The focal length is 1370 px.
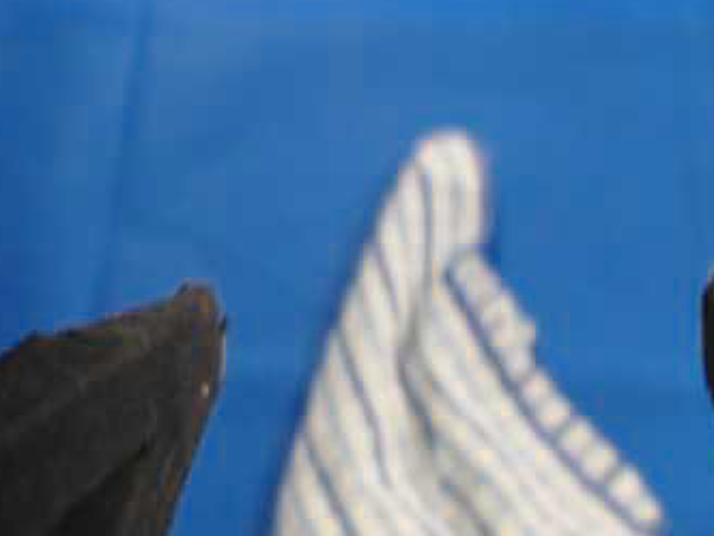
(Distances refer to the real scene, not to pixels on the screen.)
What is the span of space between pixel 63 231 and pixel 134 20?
4.55 inches

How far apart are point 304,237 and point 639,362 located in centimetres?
15.3

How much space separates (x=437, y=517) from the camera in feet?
1.672

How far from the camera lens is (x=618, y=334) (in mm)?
558

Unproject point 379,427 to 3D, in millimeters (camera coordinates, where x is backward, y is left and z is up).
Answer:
(-527, -9, -61)

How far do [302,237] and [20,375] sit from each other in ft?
1.536

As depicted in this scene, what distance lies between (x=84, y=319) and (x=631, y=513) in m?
0.240

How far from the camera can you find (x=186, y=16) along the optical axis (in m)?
0.655

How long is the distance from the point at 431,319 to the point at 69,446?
437 millimetres

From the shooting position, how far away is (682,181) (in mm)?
590

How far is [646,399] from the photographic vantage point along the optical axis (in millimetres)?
542

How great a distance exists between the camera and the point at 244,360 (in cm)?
56.7

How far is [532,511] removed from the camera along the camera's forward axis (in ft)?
1.650

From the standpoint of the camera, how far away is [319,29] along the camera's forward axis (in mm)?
644

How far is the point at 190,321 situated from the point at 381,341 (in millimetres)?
394

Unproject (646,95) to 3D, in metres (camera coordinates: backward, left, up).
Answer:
(-0.612, -0.130, 0.078)

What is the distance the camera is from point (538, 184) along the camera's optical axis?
59.7 centimetres

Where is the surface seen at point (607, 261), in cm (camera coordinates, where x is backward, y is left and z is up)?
(-57.5, -10.6, 0.3)
